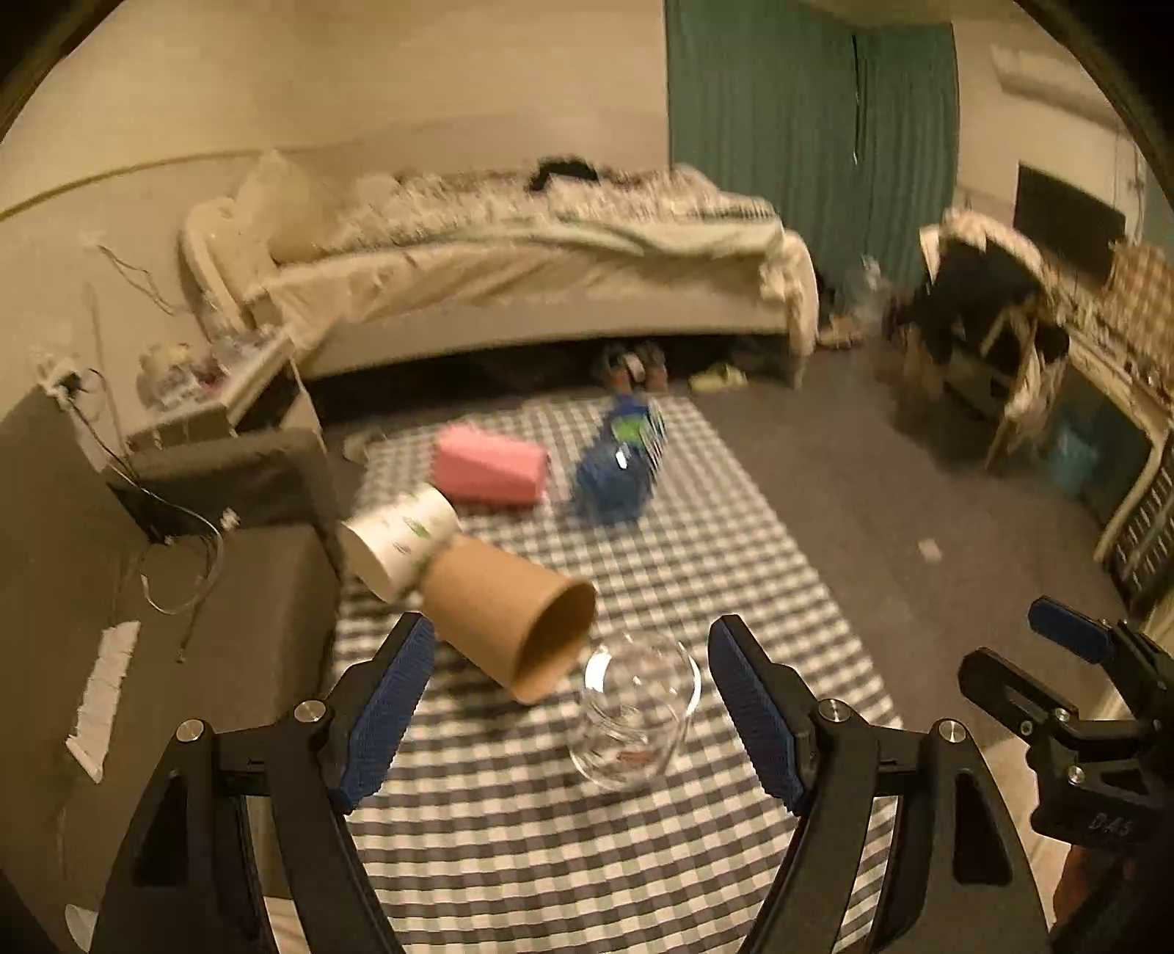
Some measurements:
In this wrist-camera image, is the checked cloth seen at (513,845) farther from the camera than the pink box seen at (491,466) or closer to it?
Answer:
closer
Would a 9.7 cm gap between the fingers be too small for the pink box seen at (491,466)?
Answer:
No.
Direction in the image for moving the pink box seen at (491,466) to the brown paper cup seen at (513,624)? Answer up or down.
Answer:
down
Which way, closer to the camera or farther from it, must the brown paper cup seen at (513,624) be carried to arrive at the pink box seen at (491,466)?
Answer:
farther
